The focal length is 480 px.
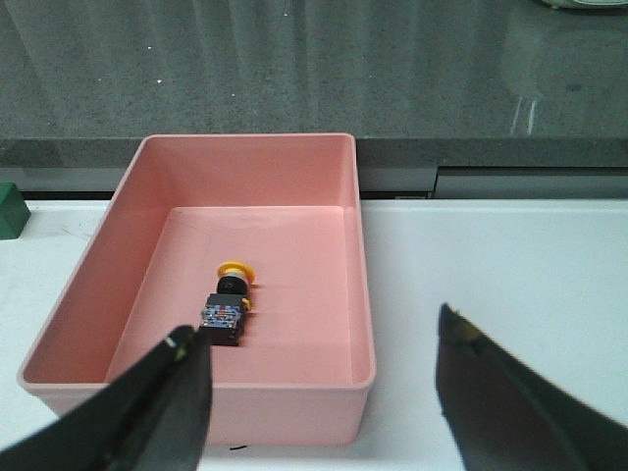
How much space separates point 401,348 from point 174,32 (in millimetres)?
655

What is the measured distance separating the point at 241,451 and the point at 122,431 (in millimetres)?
345

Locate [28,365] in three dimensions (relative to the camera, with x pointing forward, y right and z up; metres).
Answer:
(0.329, -0.191, -0.096)

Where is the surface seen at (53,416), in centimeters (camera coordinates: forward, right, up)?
(40.8, -21.6, -16.1)

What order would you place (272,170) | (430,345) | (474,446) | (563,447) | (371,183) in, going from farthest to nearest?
(371,183) > (272,170) > (430,345) > (474,446) > (563,447)

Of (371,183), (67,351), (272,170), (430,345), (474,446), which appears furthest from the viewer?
(371,183)

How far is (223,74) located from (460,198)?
14.71 inches

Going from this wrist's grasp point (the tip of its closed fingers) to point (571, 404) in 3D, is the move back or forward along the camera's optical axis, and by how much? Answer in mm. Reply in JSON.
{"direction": "back", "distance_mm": 41}

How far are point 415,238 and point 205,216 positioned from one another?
0.834 ft

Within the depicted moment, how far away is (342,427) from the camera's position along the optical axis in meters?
0.352

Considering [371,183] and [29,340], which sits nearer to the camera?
[29,340]

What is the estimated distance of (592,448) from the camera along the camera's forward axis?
0.063 meters

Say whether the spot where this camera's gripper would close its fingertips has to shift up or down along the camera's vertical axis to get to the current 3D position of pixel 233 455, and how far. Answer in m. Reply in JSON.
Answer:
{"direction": "down", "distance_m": 0.149}

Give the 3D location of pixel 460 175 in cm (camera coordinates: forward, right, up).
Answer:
(59.4, 18.3, 6.0)

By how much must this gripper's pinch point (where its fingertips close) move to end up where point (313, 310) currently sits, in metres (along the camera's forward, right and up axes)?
(0.365, -0.001, -0.054)

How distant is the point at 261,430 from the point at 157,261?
9.74 inches

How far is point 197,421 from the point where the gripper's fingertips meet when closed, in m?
0.032

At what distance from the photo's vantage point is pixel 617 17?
83.0cm

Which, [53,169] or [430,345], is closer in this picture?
[430,345]

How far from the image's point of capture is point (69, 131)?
22.73 inches

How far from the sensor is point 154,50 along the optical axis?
0.763 meters

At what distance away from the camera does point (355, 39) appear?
783 millimetres

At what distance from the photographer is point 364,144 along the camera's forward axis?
0.567 m

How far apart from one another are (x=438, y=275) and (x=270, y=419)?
252mm

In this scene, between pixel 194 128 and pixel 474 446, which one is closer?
pixel 474 446

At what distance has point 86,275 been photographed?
0.408m

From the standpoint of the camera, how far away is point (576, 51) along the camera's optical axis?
2.380 feet
